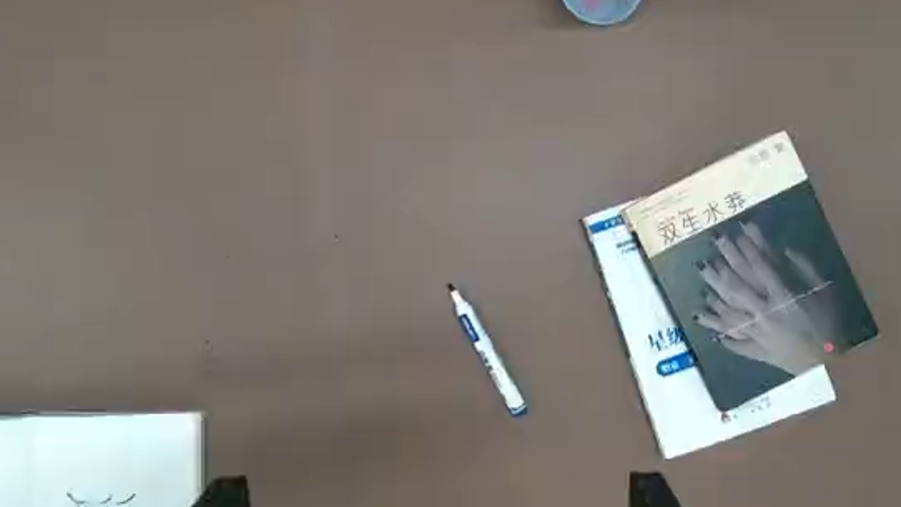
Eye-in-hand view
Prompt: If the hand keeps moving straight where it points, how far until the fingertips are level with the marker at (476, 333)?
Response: 43.3 cm.

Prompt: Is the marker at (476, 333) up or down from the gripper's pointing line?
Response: Down.

